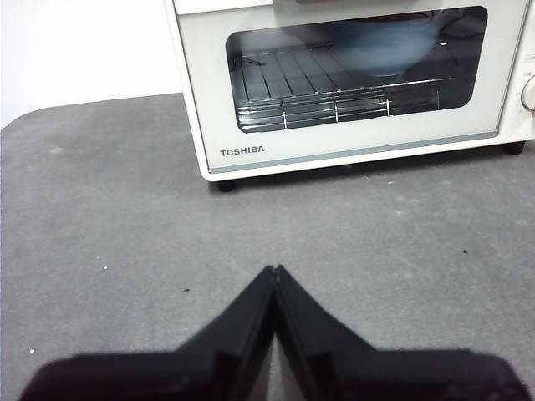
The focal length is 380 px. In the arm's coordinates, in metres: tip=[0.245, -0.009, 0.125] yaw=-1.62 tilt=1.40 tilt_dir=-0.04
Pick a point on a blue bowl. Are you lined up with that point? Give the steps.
Blue bowl: at (381, 46)
Spot straight below the gripper: below the image
Error right in the image ≈ 0.094 m
Error up in the image ≈ 0.256 m
Image right, in the arm's axes = (cos(yaw), sin(yaw)) = (cos(-1.62), sin(-1.62)) = (-0.049, -0.999)
Image up, in the arm's axes = (-sin(yaw), cos(yaw)) = (0.999, -0.049)
Move = error right * image right + error up * image up = 0.094 * (-0.049, -0.999) + 0.256 * (0.999, -0.049) = (0.251, -0.106) m
Target = tip + move = (0.245, -0.009) + (0.251, -0.106) = (0.496, -0.115) m
Distance to move = sqrt(0.251^2 + (-0.106)^2) = 0.272 m
Lined up (within 0.02 m)? 0.272 >= 0.02, so no
